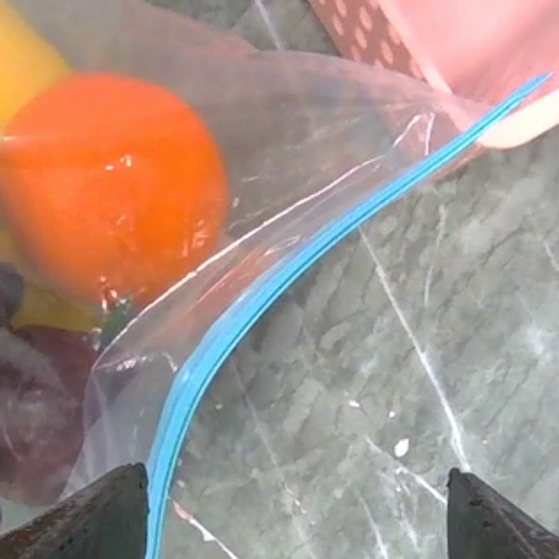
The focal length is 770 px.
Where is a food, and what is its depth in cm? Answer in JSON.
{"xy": [112, 186], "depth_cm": 23.4}
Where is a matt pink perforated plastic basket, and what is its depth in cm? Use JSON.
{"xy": [476, 27], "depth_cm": 34.5}
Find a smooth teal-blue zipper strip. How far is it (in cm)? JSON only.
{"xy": [186, 393], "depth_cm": 17.3}
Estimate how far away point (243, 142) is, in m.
0.333
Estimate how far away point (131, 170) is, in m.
0.236
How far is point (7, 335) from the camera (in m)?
0.231
